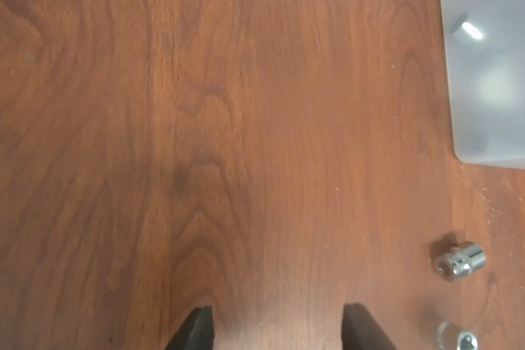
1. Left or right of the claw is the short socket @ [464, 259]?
Right
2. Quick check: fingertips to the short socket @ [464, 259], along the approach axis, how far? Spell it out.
Six centimetres
